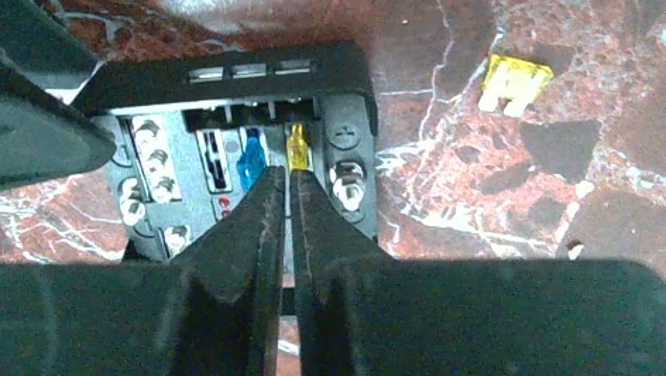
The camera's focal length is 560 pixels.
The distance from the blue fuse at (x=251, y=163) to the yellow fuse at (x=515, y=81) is 85 millimetres.
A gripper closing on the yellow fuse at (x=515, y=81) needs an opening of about 18 millimetres.
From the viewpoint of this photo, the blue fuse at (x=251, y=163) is 157 millimetres away.
